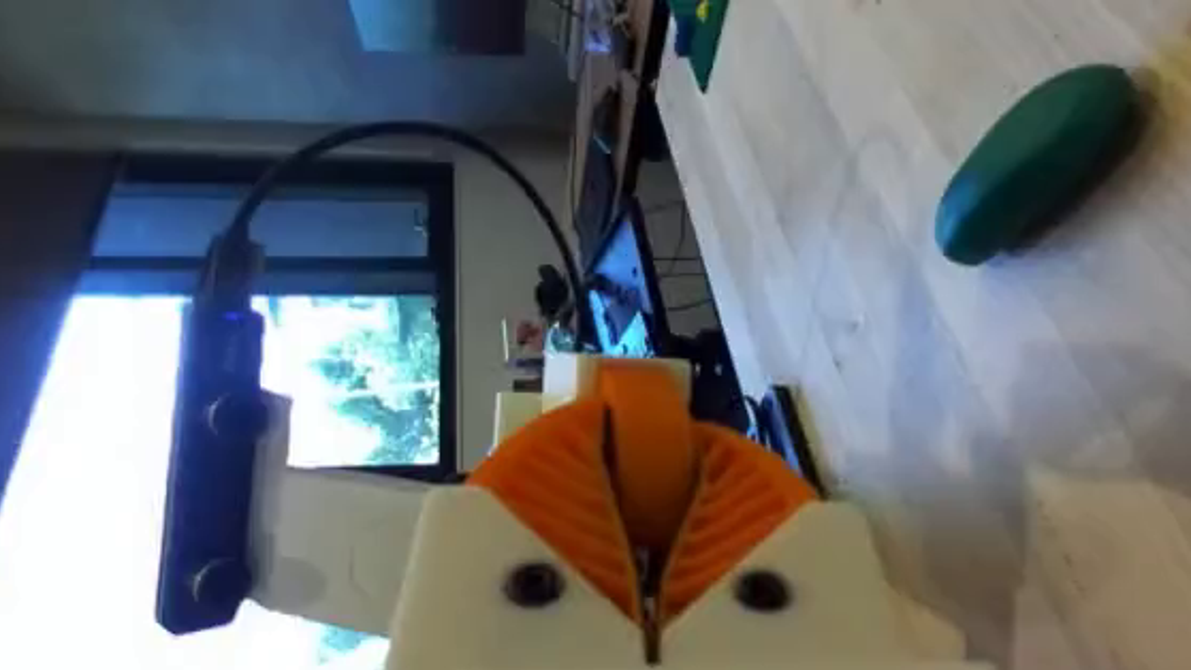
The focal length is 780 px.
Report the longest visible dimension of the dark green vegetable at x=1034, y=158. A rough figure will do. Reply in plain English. Somewhere around 3 inches.
